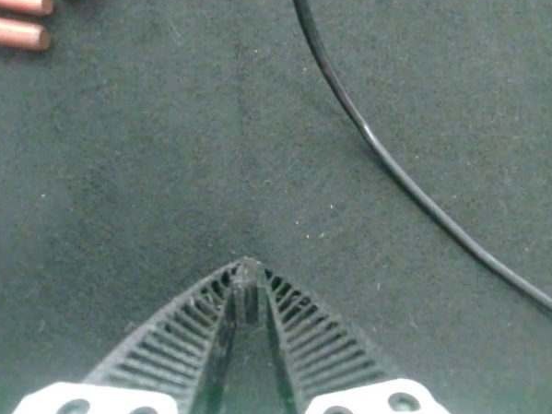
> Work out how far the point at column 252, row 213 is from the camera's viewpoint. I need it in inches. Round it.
6
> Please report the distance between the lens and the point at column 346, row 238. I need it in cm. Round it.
15
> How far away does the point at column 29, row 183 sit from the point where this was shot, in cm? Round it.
15
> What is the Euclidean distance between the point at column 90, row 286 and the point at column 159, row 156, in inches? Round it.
2
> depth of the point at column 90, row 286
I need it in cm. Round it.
15
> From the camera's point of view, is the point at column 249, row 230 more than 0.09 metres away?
Yes.
